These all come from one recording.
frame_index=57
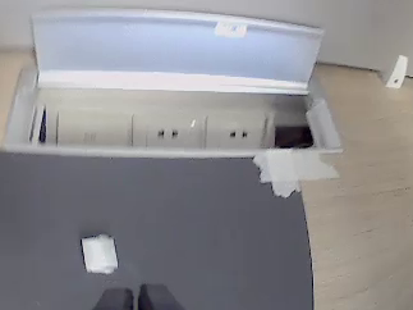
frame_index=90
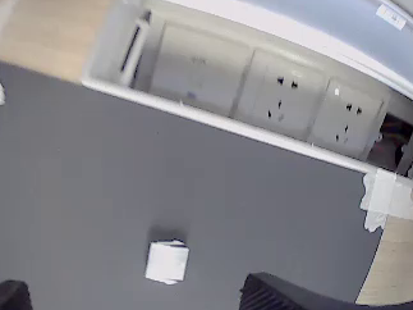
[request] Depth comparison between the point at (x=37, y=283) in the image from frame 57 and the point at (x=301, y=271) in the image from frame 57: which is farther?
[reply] point at (x=301, y=271) in the image from frame 57
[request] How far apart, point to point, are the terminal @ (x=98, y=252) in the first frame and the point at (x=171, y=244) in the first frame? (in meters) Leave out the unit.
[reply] 0.058
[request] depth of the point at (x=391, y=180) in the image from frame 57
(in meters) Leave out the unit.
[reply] 0.367
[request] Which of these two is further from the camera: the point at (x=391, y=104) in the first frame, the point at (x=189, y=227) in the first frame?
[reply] point at (x=391, y=104) in the first frame
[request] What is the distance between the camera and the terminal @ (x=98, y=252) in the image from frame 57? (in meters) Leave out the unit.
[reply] 0.253
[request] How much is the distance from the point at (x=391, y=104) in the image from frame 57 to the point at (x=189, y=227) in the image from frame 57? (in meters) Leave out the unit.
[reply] 0.360
